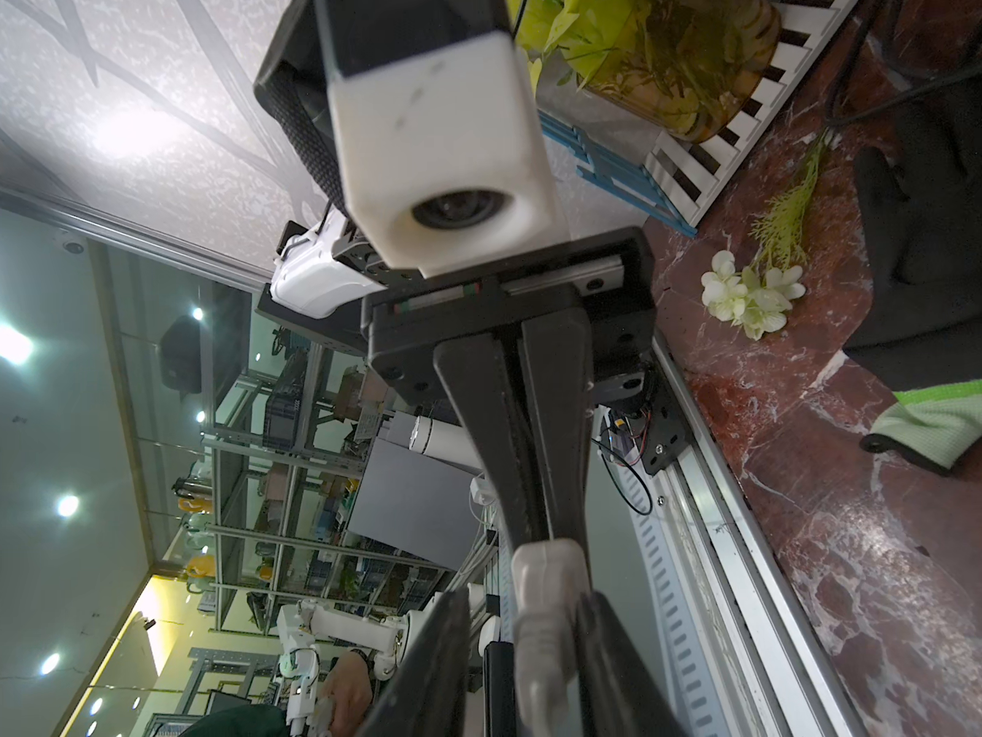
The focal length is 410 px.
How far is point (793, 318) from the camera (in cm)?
35.7
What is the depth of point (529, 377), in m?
0.12
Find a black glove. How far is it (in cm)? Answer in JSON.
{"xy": [968, 226], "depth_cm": 25.2}
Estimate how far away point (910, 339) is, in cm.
26.0
